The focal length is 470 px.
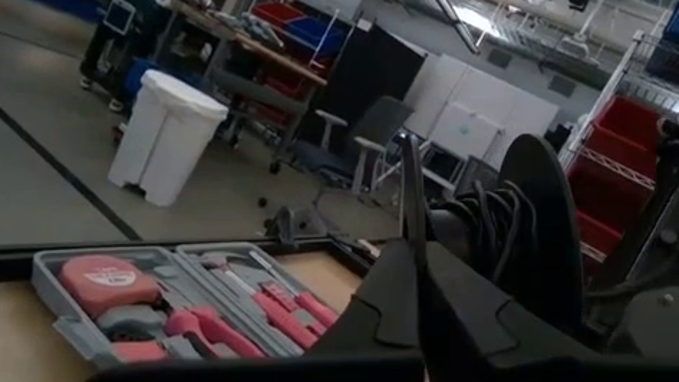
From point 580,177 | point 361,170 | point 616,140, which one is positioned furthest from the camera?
point 361,170

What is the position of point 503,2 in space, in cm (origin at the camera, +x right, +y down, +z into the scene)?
(167.2, -192.9, 456.1)

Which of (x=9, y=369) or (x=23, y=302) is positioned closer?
(x=9, y=369)

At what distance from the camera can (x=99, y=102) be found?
12.580ft

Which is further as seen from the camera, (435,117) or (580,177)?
(435,117)

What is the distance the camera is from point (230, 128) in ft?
13.250

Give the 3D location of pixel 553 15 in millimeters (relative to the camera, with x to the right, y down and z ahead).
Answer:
(2045, -1683, 4224)

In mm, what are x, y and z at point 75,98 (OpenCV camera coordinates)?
(-1969, -697, 3652)

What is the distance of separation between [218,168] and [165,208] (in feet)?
3.781

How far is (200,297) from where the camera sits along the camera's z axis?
1.397 feet

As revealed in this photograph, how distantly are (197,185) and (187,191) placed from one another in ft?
0.559

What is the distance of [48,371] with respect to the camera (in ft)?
1.008

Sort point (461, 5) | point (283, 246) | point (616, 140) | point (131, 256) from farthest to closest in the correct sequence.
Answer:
point (461, 5)
point (616, 140)
point (283, 246)
point (131, 256)

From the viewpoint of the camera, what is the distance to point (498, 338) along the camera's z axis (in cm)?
6.2

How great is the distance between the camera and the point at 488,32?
4820mm

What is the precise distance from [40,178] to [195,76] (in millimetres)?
1561

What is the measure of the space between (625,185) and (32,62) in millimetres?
4386

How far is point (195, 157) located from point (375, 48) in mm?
2056

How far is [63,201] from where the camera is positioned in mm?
2199

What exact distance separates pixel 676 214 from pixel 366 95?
3.721 m

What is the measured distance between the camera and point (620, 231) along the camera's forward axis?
1.646 meters

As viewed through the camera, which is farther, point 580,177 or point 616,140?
point 580,177

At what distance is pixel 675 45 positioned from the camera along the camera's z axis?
1.629 m
